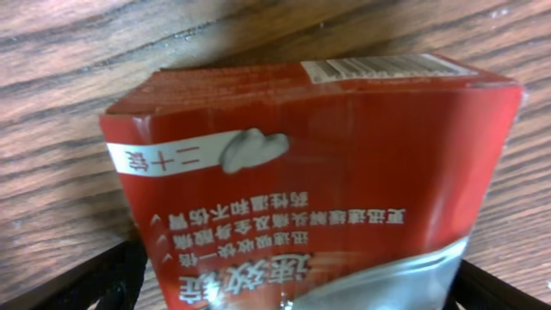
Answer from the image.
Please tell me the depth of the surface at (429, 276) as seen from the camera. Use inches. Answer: 2.5 inches
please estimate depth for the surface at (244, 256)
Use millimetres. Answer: 59 millimetres
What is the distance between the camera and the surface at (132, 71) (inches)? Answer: 2.8 inches
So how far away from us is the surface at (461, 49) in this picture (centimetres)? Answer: 7.2 centimetres
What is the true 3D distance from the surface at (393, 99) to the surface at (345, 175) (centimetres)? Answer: 1.6 centimetres
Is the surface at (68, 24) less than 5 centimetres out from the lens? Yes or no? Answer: no
